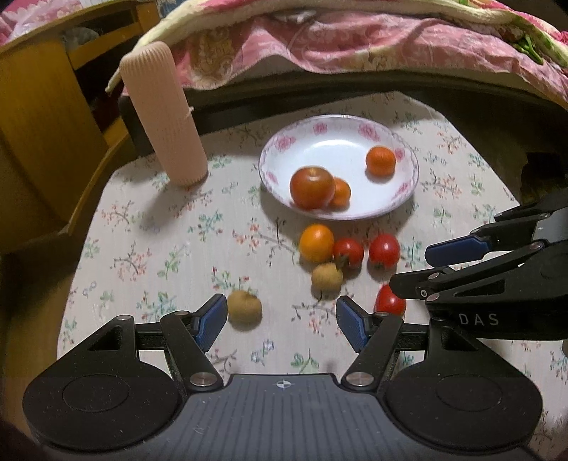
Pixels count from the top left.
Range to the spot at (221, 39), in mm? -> 279mm.
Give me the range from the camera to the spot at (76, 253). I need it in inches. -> 22.1in.
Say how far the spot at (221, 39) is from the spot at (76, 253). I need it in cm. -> 63.7cm.
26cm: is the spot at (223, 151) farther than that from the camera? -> Yes.
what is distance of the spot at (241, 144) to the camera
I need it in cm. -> 36.7cm.
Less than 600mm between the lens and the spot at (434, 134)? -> Yes.
